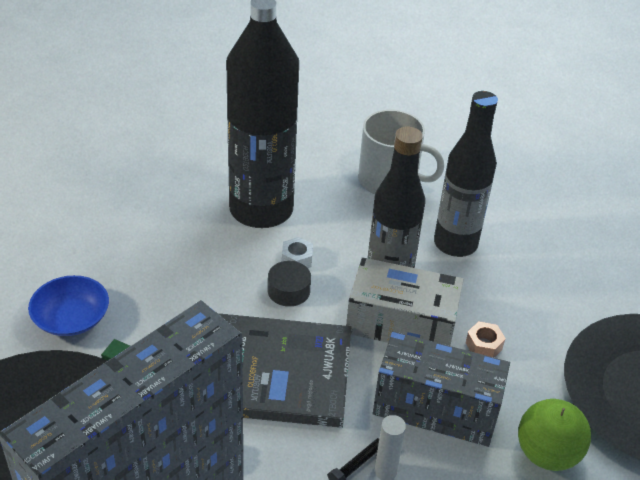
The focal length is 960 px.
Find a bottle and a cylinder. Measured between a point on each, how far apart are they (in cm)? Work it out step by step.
Bottle: pixel (468, 181), depth ≈ 117.2 cm
Cylinder: pixel (289, 283), depth ≈ 117.4 cm
Gap in the image plane ≈ 25.1 cm
Depth gap = 117.4 - 117.2 = 0.2 cm
Distance = √(gap in the image plane² + depth gap²) = √(25.1² + 0.2²) = 25.1 cm
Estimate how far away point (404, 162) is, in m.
1.07
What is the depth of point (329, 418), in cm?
104.6
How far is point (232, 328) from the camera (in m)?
0.80
